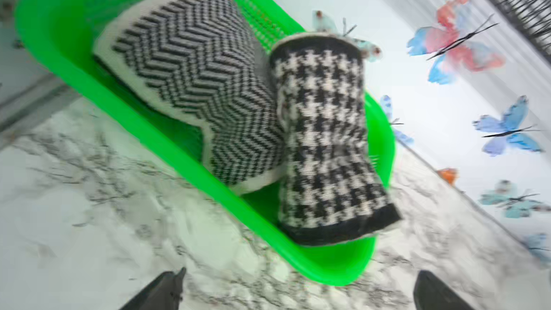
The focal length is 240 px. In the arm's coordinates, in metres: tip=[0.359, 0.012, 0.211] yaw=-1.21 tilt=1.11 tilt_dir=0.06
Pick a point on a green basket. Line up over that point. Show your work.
Green basket: pixel (56, 37)
Going straight down, the gripper lands at: (191, 294)
Offset right in the picture ~ -0.159 m
Offset up in the picture ~ 0.170 m
Picture right, in the arm's axes = (cos(yaw), sin(yaw)) = (cos(-1.21), sin(-1.21)) = (0.353, -0.936)
Picture up, in the arm's axes = (-sin(yaw), cos(yaw)) = (0.936, 0.353)
Move = offset right * picture right + offset up * picture up = -0.159 * (0.353, -0.936) + 0.170 * (0.936, 0.353) = (0.103, 0.209) m
Goal = tip + move = (0.359, 0.012) + (0.103, 0.209) = (0.462, 0.221) m
Distance to move = sqrt(0.103**2 + 0.209**2) = 0.233 m
Lined up to begin with (within 0.02 m)? 0.233 >= 0.02, so no
